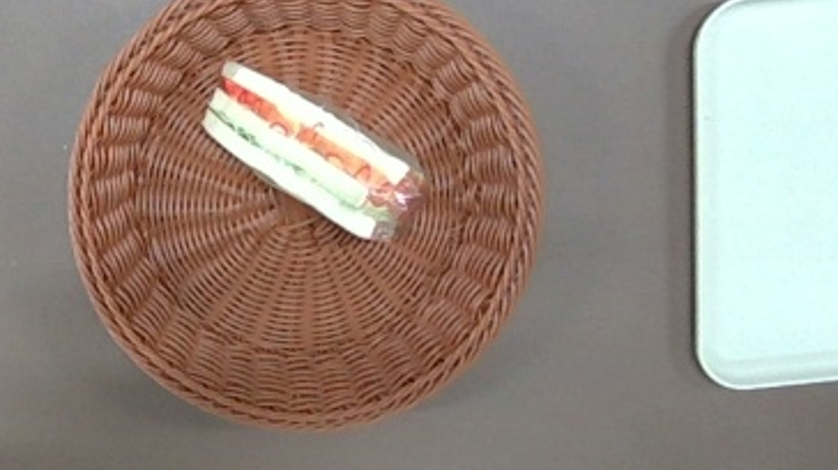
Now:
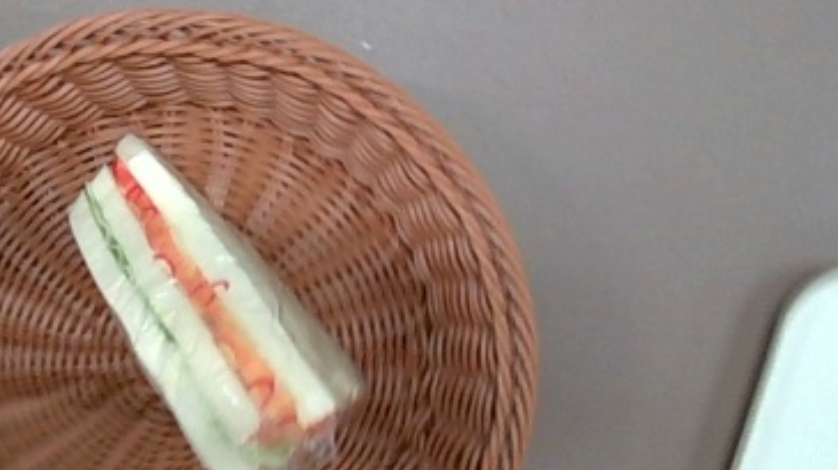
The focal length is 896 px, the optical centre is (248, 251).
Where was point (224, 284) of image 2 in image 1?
[320, 125]
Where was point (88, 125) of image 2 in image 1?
[196, 68]
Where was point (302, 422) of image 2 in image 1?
[393, 182]
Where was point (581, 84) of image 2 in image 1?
out of view
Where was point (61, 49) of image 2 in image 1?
[172, 20]
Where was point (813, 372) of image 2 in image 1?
[729, 76]
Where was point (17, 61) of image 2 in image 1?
[147, 36]
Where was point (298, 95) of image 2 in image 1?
[326, 1]
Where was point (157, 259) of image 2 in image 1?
[273, 126]
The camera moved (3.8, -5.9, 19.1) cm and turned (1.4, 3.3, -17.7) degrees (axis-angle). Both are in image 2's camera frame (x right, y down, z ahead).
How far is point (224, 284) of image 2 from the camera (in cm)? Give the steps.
In image 1: (320, 125)
Lens distortion: small
Corrected for the turn = (320, 125) rotated by (-1.4, -3.3, 17.7) degrees = (300, 167)
Shift in y = 167 - 284 = -117 px
Pixels from centre = 167 - 251 = -84 px
Depth = (focal length * move down - pixels from centre * move ahead) / shift = (896 * (-5.9) - (-84) * 19.1) / (-117) = (-5286.4 - (-1604.4)) / (-117) = -3682 / (-117) = 31.5 cm
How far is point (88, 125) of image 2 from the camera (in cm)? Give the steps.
In image 1: (196, 68)
Lens distortion: small
Corrected for the turn = (196, 68) rotated by (-1.4, -3.3, 17.7) degrees = (200, 75)
Shift in x = 200 - 88 = 112 px
Pixels from centre = 200 - 248 = -48 px
Depth = (focal length * move right - pixels from centre * move ahead) / shift = (896 * 3.8 - (-48) * 19.1) / 112 = (3404.8 - (-916.8)) / 112 = 4321.6 / 112 = 38.6 cm
